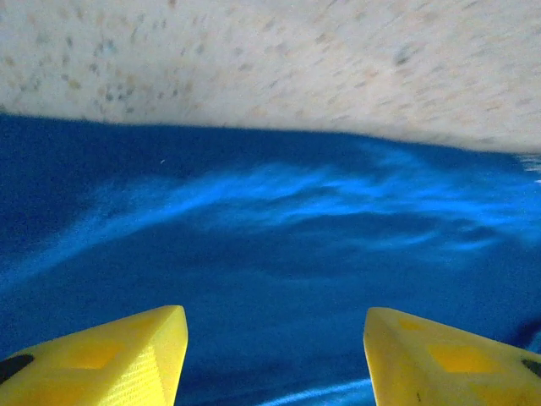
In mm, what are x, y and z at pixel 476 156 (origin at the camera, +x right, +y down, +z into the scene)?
(108, -24, 171)

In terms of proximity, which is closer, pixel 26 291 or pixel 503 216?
pixel 26 291

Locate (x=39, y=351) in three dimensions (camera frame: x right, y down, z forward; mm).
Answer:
(-46, 30, 65)

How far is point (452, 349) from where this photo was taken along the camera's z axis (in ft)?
0.228

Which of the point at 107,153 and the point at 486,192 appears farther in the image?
the point at 486,192

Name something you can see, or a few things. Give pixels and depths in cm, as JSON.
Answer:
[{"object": "bare table", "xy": [270, 51], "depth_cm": 12.7}]

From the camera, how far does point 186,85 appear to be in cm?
12.2

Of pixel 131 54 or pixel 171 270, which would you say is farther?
pixel 171 270

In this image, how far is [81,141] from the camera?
116 millimetres

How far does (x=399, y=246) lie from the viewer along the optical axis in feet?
0.559

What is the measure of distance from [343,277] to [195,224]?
7.8 cm

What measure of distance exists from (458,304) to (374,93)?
14.1 centimetres

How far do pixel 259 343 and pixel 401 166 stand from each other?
10.8 cm

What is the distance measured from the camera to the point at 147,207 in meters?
0.128

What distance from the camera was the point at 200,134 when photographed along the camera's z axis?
0.127 meters

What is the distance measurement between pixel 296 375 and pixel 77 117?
15.3 centimetres

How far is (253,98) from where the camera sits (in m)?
0.131

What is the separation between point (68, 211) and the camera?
120mm
